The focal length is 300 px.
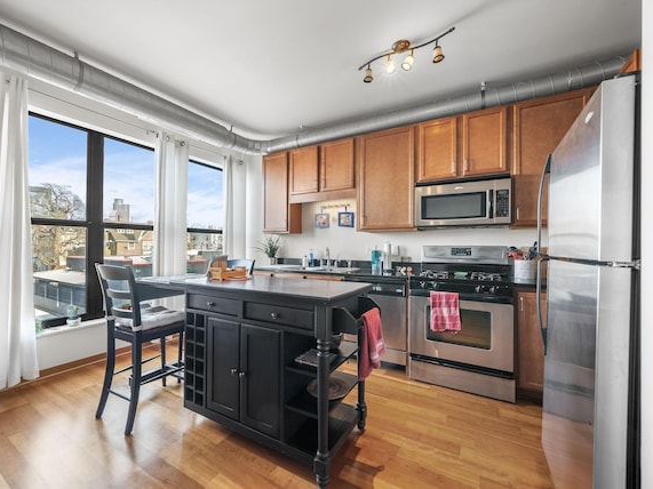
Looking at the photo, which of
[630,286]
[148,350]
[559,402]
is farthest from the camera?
[148,350]

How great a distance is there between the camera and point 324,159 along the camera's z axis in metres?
3.83

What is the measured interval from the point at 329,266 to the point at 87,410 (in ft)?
9.02

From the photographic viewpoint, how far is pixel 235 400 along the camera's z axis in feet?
5.94

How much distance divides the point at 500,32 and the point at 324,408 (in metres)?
2.80

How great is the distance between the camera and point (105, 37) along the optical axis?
2.19 meters

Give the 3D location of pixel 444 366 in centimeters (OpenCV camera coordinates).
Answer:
(105, 109, 269)

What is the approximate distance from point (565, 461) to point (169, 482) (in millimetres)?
1918

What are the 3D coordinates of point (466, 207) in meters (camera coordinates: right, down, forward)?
(1.37, -0.37, 2.98)

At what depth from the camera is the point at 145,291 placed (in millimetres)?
2288

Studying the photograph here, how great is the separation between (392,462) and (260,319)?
113 centimetres

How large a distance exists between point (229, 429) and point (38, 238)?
2542mm

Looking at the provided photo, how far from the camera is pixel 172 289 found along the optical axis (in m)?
2.24

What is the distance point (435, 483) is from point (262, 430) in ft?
3.19

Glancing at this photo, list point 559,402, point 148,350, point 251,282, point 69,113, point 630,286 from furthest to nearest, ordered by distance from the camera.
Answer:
1. point 148,350
2. point 69,113
3. point 251,282
4. point 559,402
5. point 630,286

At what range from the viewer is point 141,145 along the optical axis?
353cm

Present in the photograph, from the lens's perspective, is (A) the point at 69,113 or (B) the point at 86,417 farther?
(A) the point at 69,113

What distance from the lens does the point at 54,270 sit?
2.82 meters

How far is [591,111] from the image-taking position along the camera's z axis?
44.6 inches

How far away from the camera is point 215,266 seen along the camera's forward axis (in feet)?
7.03

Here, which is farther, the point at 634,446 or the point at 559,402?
the point at 559,402

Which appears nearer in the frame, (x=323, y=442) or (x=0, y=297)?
(x=323, y=442)

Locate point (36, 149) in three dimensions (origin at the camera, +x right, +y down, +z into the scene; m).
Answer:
(-2.73, -0.90, 2.70)
